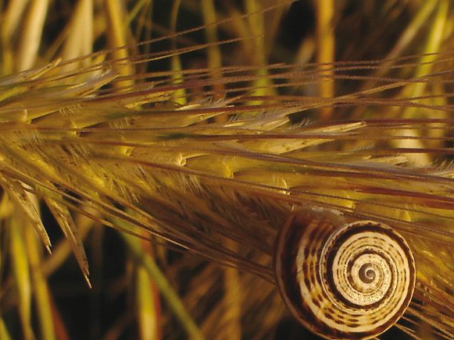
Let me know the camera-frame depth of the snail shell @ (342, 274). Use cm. 14.5
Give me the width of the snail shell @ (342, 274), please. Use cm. 1.6
